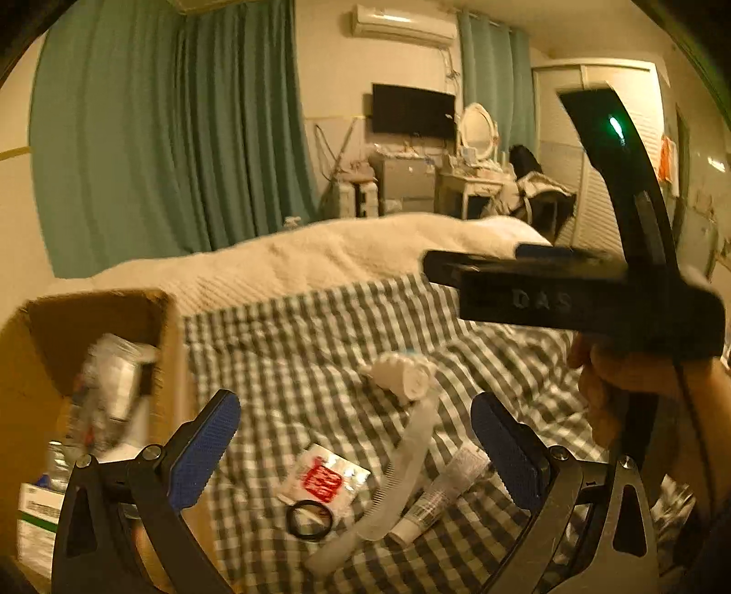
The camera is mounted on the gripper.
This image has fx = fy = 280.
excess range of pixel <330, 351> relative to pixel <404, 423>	85 millimetres
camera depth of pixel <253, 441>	240 millimetres
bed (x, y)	<283, 347>
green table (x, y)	Not in this picture
